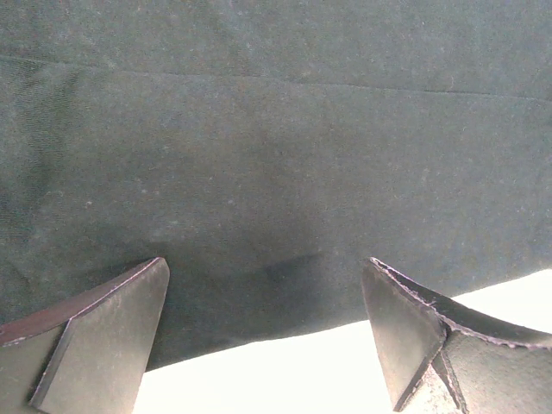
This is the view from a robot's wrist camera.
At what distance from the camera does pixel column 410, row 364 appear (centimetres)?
9.5 centimetres
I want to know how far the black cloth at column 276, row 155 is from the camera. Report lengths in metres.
0.165 metres
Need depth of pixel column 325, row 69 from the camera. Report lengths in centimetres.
17.0 centimetres
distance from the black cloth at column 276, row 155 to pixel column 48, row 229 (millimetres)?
103 millimetres
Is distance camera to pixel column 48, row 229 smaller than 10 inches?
yes
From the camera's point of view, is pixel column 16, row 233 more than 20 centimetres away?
no
